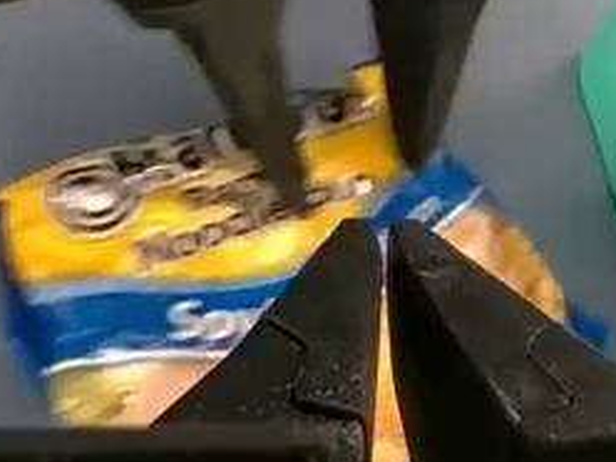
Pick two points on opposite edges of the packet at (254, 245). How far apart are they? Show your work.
Real size ≈ 12.2 cm
Endpoints: (8, 308), (480, 189)
Size in the image = sqrt((480 - 8)^2 + (308 - 189)^2) = 487 px
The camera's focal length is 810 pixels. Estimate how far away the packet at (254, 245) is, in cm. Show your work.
Distance from the camera = focal length * real size / size in the image = 810 * 12.2 / 487 = 20.3 cm
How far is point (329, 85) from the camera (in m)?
0.256
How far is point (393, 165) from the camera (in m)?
0.214
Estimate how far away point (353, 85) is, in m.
0.222
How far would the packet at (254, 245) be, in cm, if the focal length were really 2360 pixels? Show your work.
Distance from the camera = focal length * real size / size in the image = 2360 * 12.2 / 487 = 59.1 cm
